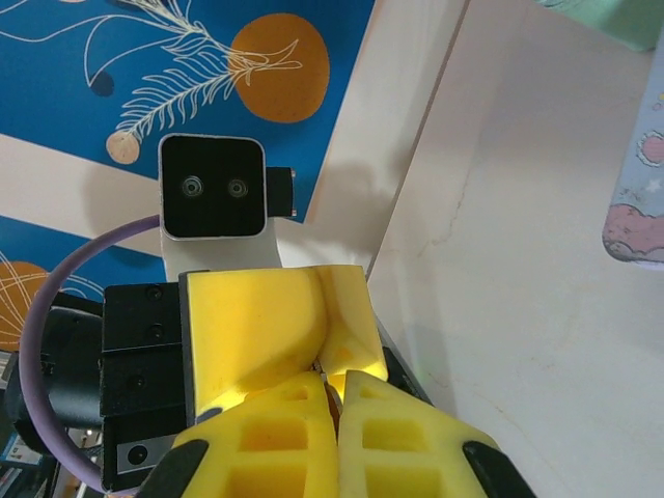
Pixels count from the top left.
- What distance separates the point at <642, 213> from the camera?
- Around 0.168 meters
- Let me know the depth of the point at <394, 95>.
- Around 0.671 meters
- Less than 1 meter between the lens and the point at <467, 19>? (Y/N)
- Y
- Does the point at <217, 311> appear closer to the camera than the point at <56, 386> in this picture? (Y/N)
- Y
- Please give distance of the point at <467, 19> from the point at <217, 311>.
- Around 0.661 meters
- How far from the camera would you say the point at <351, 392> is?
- Around 0.081 meters
